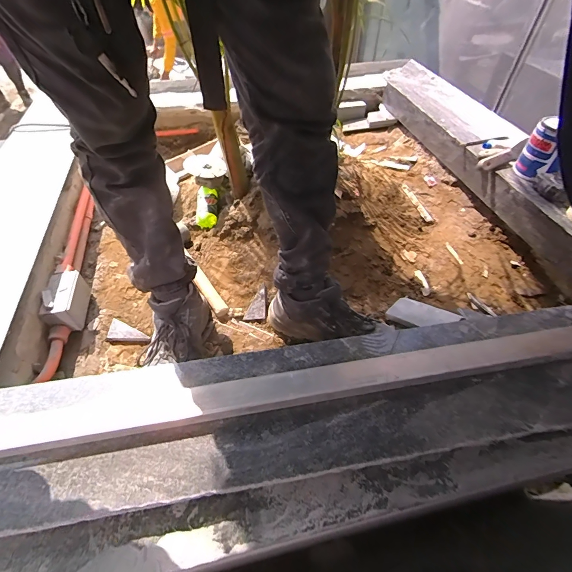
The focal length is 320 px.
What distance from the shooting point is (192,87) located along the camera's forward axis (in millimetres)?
1369

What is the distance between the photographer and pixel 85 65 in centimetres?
35.6

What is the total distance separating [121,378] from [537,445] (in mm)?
593

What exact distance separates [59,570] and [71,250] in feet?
2.21

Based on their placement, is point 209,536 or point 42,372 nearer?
point 209,536

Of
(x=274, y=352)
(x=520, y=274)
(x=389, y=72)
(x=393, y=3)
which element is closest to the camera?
(x=274, y=352)

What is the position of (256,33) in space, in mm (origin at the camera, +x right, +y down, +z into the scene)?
(-31, -272, 348)

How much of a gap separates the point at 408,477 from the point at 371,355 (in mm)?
154

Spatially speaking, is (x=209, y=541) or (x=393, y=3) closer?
(x=209, y=541)

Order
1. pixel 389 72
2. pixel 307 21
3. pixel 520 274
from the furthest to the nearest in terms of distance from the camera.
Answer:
1. pixel 389 72
2. pixel 520 274
3. pixel 307 21

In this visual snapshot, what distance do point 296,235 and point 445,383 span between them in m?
0.31

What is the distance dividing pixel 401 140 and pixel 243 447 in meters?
1.27

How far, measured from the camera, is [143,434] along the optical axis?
0.40 metres

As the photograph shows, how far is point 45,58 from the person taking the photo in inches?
14.25

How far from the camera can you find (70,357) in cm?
68.7

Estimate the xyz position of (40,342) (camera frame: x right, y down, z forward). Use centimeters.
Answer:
(-49.6, 11.5, 65.4)

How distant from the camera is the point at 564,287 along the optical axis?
0.78 meters

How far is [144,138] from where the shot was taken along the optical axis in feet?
1.49

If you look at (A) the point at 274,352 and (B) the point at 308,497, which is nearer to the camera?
(B) the point at 308,497

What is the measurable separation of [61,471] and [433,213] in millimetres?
1071

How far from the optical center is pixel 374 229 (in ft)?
2.90

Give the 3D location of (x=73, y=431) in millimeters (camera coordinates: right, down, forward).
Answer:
(-257, 176, 392)

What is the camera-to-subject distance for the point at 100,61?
359mm
